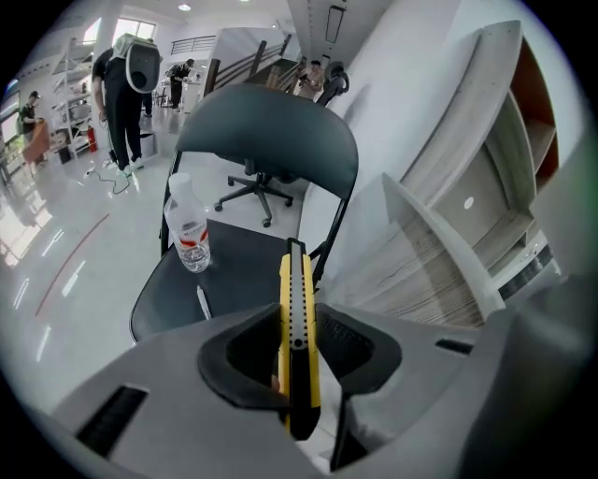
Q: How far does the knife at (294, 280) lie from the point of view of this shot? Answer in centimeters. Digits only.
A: 11.2
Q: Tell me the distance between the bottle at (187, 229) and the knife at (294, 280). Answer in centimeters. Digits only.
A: 19.6
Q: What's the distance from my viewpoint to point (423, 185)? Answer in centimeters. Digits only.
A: 23.8
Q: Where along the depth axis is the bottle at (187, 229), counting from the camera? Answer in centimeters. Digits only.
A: 19.1
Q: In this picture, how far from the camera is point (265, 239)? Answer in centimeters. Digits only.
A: 43.6
